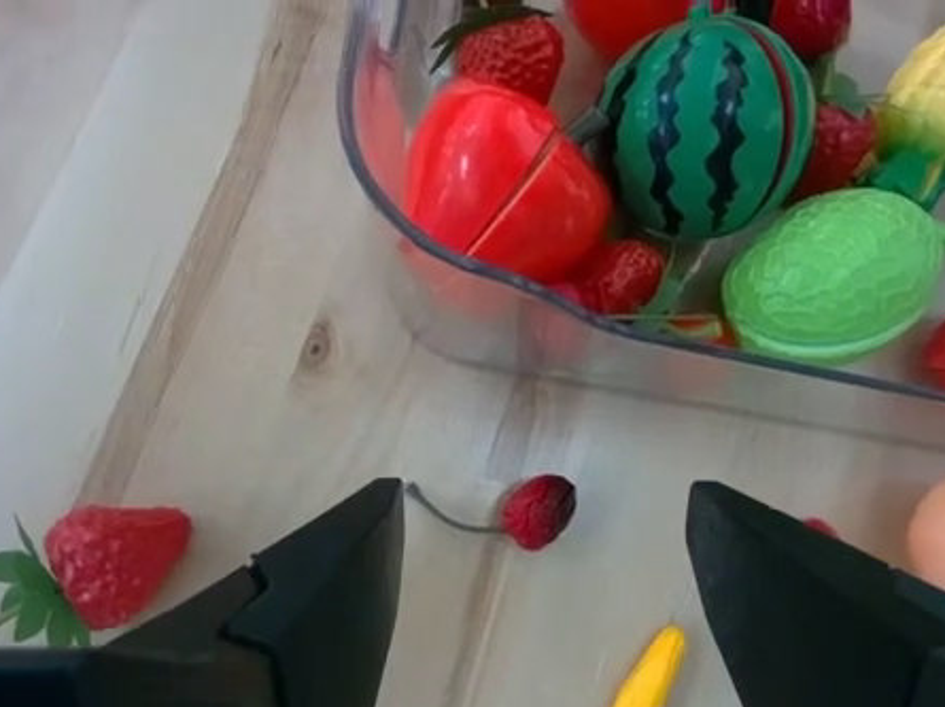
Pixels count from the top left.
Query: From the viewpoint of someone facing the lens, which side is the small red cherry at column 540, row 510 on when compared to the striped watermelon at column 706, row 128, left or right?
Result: right
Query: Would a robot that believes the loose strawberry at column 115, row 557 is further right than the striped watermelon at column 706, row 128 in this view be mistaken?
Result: yes
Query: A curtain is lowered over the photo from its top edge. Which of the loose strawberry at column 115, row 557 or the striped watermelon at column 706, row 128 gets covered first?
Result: the striped watermelon
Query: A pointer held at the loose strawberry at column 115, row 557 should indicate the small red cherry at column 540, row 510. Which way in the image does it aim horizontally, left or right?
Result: right
